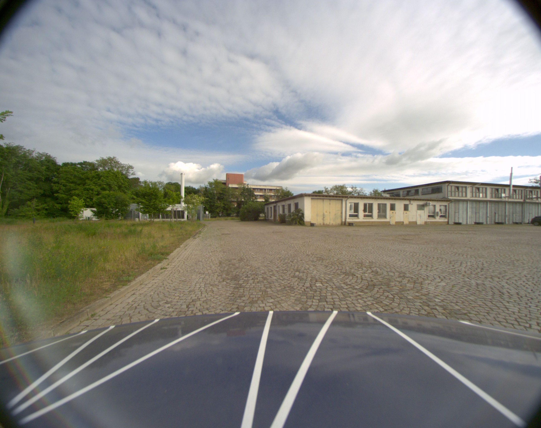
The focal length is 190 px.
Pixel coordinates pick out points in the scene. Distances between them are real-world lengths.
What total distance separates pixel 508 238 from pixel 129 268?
72.9 feet

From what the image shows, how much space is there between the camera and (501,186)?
3553 centimetres

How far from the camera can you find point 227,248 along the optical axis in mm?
9378

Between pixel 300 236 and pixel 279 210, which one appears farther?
pixel 279 210

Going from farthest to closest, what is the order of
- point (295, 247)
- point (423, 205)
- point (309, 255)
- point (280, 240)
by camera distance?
point (423, 205) > point (280, 240) > point (295, 247) > point (309, 255)

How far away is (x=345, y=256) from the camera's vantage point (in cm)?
740

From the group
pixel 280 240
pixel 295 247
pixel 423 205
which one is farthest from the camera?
pixel 423 205

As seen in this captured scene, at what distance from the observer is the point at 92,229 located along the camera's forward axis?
12799 millimetres

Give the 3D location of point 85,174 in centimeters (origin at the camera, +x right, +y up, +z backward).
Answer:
(-4678, 1038, -4782)

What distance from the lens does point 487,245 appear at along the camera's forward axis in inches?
398

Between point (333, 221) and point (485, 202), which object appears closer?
point (333, 221)

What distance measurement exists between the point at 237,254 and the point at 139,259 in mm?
3386

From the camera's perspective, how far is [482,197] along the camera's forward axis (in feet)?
112

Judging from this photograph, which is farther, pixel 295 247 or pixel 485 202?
pixel 485 202

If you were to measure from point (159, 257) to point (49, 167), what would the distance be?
3073 inches

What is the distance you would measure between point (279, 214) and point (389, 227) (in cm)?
1830

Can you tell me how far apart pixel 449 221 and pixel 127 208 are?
5439cm

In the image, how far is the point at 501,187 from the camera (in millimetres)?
35570

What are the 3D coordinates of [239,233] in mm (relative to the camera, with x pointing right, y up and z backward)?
(-2821, -1500, -16513)

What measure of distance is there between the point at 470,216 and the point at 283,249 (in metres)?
42.5

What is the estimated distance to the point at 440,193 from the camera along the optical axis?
32883mm

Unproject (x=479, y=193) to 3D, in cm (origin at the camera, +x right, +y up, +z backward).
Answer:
(3749, 404, -3424)

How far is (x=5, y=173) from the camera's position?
142 feet
